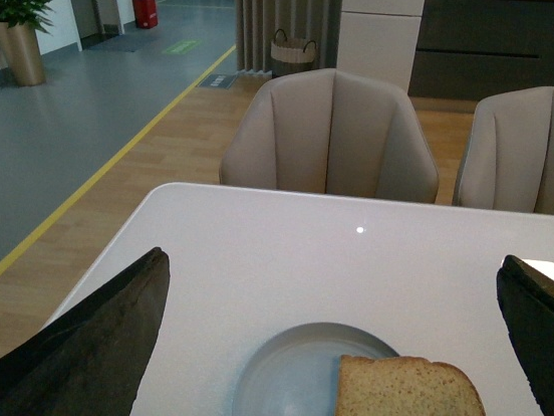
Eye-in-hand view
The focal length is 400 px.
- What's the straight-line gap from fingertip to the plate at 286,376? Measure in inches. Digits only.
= 15.5
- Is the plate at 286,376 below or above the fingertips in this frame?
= below
